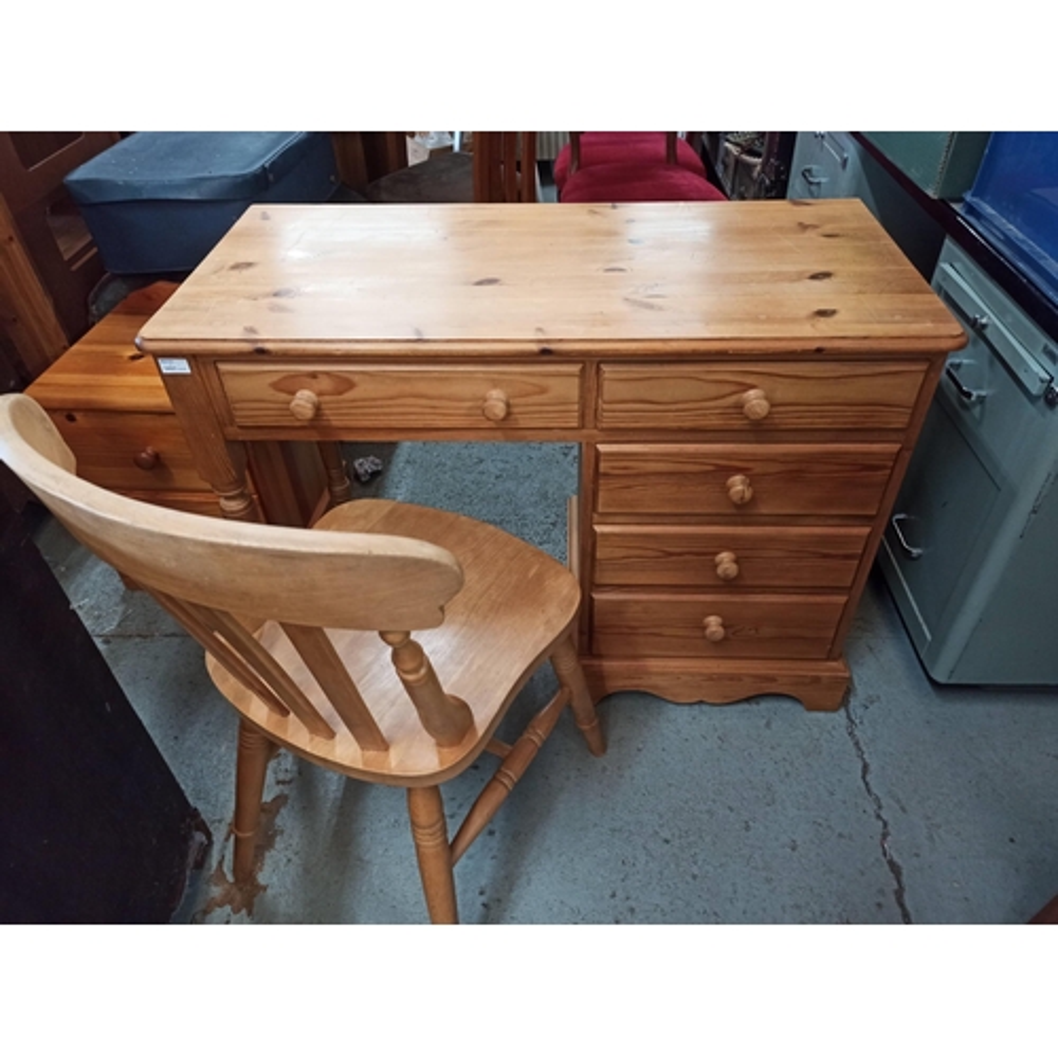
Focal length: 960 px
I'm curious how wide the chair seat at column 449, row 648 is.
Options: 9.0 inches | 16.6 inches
16.6 inches
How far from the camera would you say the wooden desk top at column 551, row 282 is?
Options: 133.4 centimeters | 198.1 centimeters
133.4 centimeters
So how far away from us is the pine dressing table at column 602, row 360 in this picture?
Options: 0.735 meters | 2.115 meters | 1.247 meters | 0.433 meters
1.247 meters
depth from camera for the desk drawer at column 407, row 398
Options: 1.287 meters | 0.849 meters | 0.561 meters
1.287 meters
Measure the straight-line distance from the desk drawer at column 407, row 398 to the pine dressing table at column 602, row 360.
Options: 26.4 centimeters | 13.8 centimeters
26.4 centimeters
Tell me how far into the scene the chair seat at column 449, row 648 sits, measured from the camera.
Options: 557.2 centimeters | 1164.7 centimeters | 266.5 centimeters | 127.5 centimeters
127.5 centimeters
